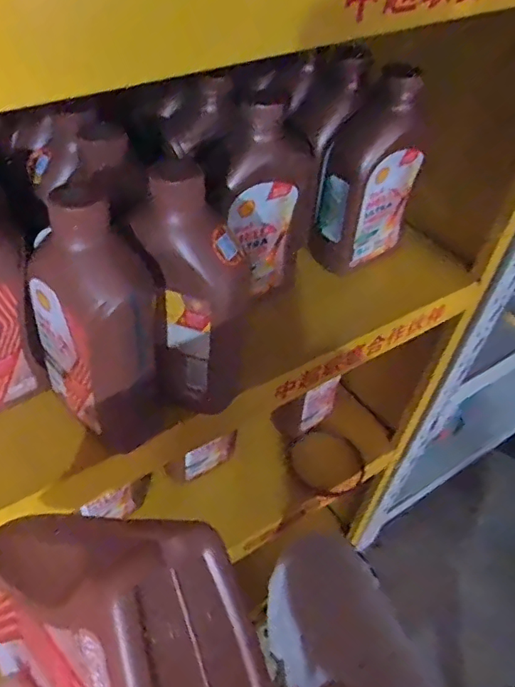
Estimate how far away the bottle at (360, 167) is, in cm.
61.9
